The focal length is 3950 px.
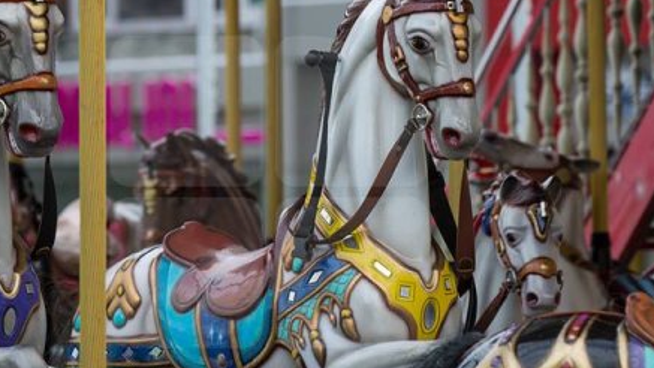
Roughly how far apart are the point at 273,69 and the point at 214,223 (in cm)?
71

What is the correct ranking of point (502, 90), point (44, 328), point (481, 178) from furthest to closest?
1. point (502, 90)
2. point (481, 178)
3. point (44, 328)

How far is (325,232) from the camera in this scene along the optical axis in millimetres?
10860

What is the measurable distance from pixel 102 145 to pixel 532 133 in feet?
37.1

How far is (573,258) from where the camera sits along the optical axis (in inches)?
593

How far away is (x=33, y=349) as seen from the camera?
10.3 m

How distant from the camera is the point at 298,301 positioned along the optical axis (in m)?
10.9

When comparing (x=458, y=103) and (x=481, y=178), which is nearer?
(x=458, y=103)

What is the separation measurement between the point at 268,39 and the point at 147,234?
101 cm

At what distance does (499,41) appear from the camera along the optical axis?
68.5 feet

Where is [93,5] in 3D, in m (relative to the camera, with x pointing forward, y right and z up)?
(9.06, -0.54, 0.41)

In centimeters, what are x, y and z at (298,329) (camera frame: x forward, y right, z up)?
(1087, -8, -40)

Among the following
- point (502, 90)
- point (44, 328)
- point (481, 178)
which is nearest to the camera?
point (44, 328)

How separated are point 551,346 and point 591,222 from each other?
927 cm

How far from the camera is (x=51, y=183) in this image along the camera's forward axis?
11099 mm

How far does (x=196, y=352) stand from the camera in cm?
1168

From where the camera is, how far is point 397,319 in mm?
10542

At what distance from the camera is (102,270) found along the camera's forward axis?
9.13 metres

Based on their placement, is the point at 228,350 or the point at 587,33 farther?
the point at 587,33

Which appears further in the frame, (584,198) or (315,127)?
(584,198)

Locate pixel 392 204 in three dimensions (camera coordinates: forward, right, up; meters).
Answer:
(10.86, 0.18, -0.06)

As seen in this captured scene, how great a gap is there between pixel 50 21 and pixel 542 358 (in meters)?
2.81

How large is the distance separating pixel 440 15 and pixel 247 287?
3.65 feet
